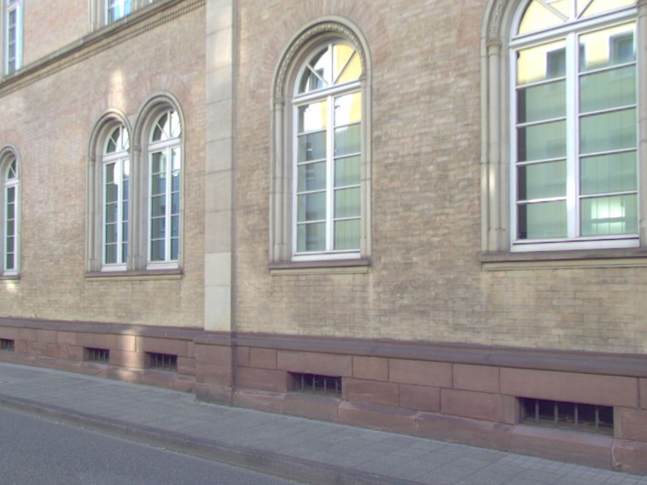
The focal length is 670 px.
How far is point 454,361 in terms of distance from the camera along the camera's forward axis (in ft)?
21.8

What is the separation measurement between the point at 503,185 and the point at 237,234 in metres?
3.63

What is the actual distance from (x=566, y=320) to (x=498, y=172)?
1.49 m

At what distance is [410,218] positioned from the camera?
7.15 metres

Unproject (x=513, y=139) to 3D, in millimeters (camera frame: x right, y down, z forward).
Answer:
(1825, -967, 6729)

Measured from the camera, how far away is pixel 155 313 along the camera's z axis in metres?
10.4

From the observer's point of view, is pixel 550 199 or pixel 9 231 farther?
pixel 9 231

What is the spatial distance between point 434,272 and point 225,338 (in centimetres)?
310

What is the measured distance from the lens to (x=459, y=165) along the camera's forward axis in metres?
6.85

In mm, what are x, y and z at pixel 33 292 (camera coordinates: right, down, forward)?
(-5800, 958, 12893)

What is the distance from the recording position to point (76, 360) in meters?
11.6

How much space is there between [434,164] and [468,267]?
1100mm

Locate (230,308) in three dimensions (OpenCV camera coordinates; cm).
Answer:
(-124, 84, 871)

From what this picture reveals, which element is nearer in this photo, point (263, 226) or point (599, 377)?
point (599, 377)

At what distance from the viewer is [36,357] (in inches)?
496

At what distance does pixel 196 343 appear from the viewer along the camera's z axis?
29.8ft

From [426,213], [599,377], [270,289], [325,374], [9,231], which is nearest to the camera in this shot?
[599,377]

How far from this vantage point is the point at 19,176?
44.0ft

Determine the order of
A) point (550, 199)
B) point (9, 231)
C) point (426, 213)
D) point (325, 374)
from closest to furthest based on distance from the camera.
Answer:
point (550, 199) → point (426, 213) → point (325, 374) → point (9, 231)

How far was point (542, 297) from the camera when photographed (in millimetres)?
6249

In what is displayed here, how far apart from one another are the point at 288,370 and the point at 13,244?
28.7ft

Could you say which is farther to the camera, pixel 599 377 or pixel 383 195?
pixel 383 195

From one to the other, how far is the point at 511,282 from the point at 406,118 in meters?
2.03
